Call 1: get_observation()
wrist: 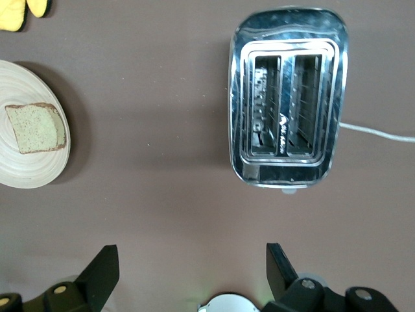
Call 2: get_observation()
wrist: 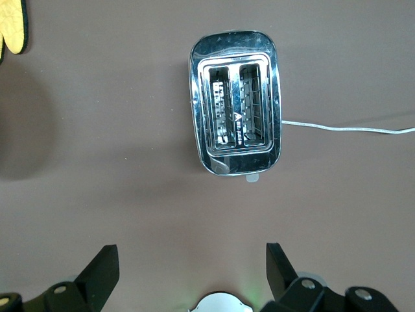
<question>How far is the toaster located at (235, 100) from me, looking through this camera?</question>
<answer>43.3 cm, roughly.</answer>
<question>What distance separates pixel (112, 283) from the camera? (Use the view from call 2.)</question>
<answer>About 14.2 cm.</answer>
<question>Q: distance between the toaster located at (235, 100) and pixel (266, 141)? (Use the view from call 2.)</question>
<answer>approx 9.2 cm</answer>
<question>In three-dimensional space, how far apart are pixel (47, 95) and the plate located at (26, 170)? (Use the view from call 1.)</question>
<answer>It comes to 21.2 cm.</answer>
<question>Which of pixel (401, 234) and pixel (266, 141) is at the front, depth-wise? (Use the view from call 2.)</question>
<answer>Pixel (266, 141) is closer to the camera.</answer>
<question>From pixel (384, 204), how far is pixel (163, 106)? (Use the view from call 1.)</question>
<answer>Around 53.7 cm.</answer>
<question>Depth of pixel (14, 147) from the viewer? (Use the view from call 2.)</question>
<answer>Close to 63.1 cm.</answer>
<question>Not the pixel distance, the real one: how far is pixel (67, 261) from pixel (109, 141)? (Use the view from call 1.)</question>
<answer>Estimated: 40.7 cm.</answer>
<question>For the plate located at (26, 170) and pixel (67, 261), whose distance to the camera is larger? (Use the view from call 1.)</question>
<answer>Pixel (67, 261) sits farther back.</answer>
